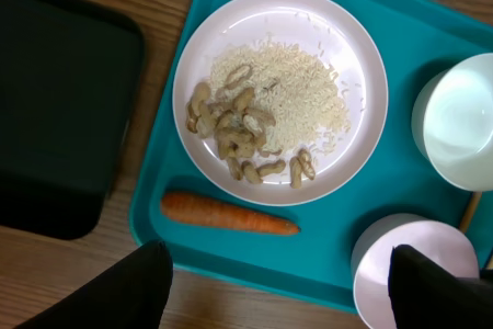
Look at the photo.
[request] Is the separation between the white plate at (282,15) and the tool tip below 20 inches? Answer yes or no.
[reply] yes
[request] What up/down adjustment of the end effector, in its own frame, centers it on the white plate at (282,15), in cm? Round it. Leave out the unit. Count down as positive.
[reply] -3
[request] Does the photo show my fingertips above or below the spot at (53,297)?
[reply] above
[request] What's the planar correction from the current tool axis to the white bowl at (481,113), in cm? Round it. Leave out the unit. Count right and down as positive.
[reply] (+20, +6)
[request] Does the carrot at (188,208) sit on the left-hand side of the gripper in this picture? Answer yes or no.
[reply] yes
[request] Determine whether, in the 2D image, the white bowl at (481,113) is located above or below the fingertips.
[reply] above
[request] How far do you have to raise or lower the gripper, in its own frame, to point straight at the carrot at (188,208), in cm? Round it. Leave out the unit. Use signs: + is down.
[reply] +12
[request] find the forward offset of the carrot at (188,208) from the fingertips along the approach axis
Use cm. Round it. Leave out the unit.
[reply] 17
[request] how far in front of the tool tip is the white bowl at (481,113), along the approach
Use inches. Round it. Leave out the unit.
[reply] 10
